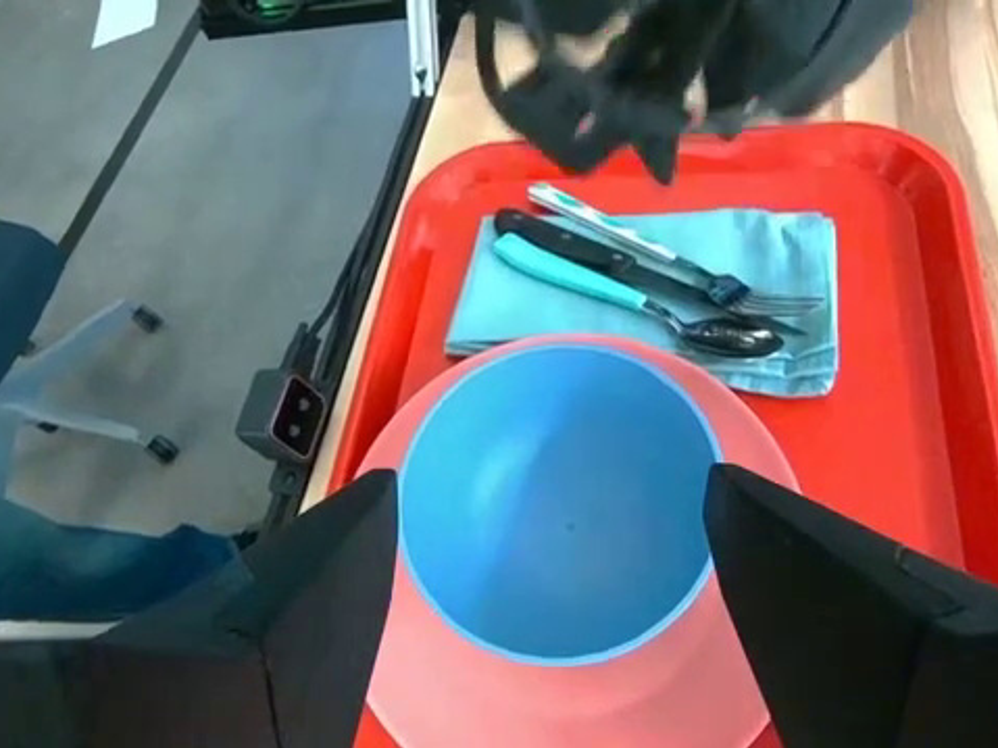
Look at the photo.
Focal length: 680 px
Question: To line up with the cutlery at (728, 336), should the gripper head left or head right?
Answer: right

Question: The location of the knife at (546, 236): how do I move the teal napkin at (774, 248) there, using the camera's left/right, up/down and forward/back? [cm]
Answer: 13.6 cm to the left; 1.7 cm up; 4.5 cm forward

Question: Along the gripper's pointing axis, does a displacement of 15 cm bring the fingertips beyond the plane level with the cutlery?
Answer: no

